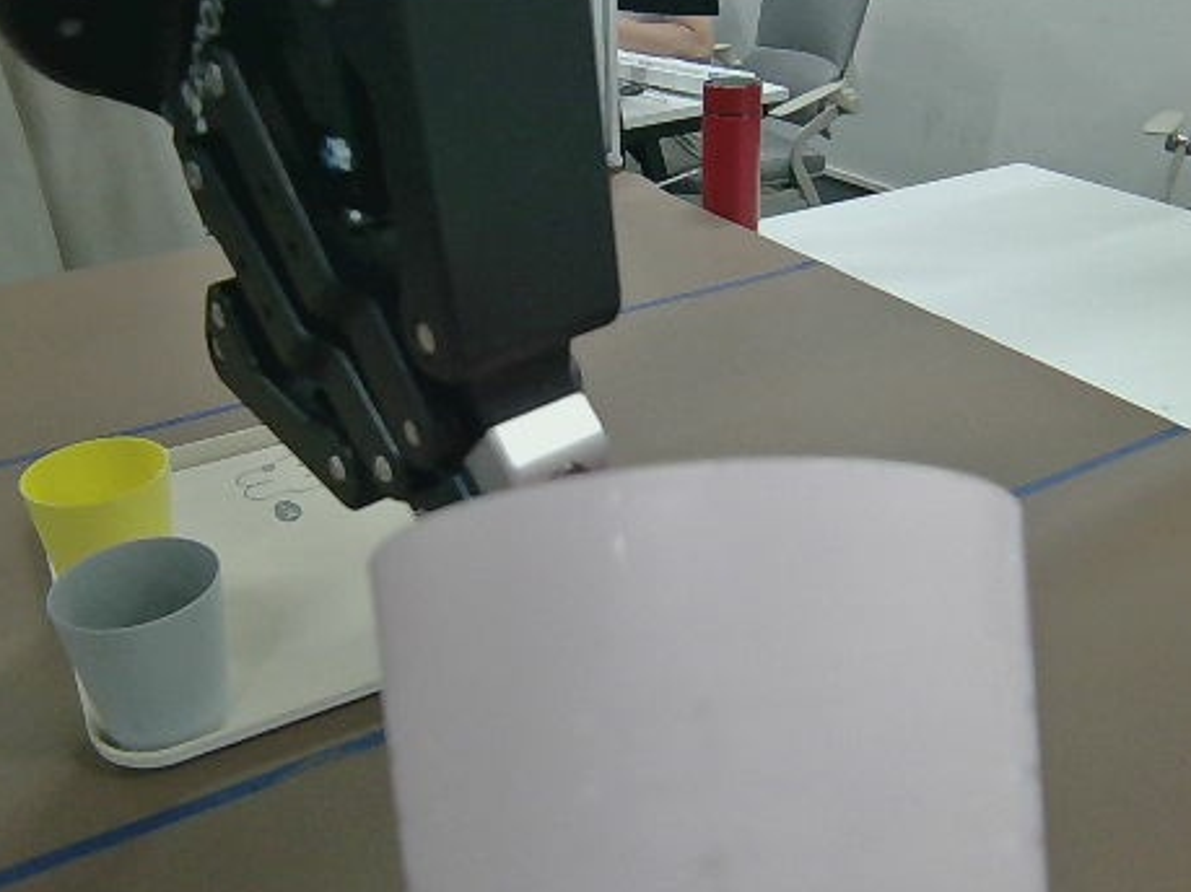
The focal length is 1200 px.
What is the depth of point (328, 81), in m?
0.176
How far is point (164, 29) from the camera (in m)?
0.208
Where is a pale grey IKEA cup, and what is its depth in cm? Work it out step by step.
Position in the image: (136, 613)
Opposite edges: (129, 542), (148, 746)
Size in pixels = √((148 - 129)² + (746 - 542)²) = 205 px
True size ≈ 9.9 cm
Depth = focal length × true size / size in pixels = 1200 × 9.9 / 205 = 58.0 cm
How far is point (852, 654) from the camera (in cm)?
12.0
